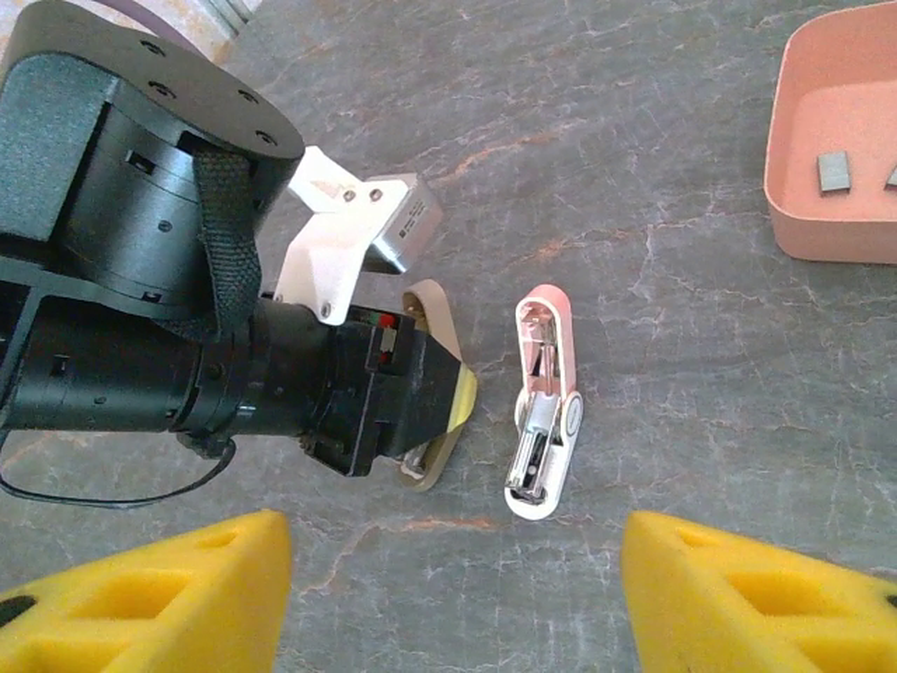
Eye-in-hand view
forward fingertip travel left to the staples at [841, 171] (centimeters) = 21.7
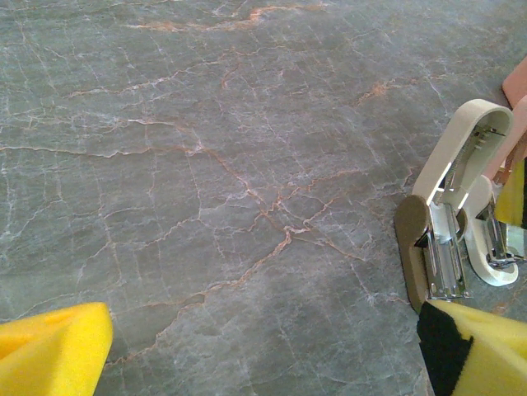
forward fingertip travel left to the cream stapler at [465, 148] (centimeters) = 9.0
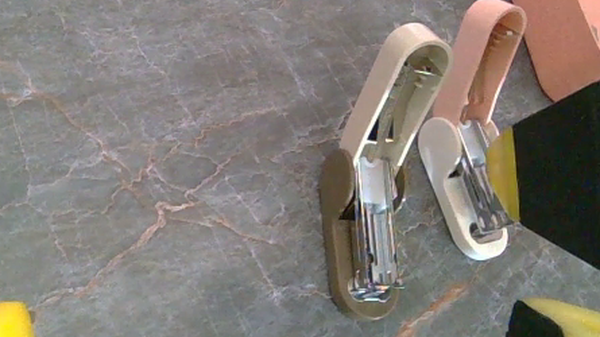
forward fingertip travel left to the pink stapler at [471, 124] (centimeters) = 15.4
